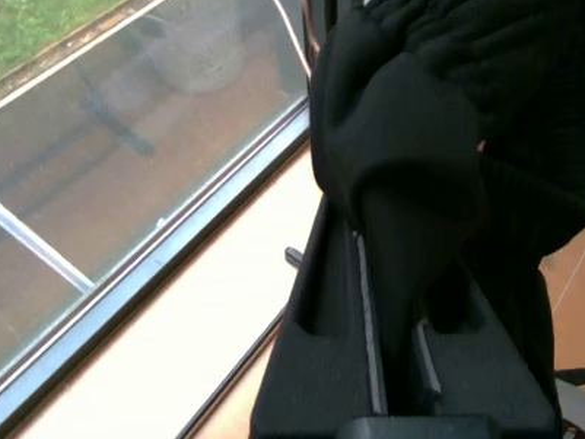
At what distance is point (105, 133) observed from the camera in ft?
3.49

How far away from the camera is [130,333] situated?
4.583 ft

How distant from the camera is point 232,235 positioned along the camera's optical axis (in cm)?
152.7

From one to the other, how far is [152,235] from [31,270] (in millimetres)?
354

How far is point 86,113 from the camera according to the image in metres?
0.99

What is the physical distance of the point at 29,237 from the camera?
1080 mm

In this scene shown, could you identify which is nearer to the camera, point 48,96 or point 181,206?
point 48,96

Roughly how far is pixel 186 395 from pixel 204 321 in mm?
204

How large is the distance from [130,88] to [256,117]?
1.709 ft

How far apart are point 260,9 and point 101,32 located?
448 mm

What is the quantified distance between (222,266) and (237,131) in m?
0.41

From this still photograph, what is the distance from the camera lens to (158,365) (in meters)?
1.34

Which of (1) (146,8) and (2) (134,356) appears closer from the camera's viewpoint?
(1) (146,8)

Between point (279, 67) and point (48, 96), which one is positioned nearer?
point (48, 96)

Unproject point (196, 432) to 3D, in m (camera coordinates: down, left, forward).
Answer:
(0.541, 0.240, 1.236)

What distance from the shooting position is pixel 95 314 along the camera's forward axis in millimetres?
1375

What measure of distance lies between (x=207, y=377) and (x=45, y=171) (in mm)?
658

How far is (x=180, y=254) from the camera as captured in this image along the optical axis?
1464 millimetres

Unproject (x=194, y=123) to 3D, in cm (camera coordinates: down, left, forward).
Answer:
(-25.7, 25.5, 128.6)

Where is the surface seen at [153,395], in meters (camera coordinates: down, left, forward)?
(0.466, 0.361, 1.294)

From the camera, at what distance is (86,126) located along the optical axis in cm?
100.6
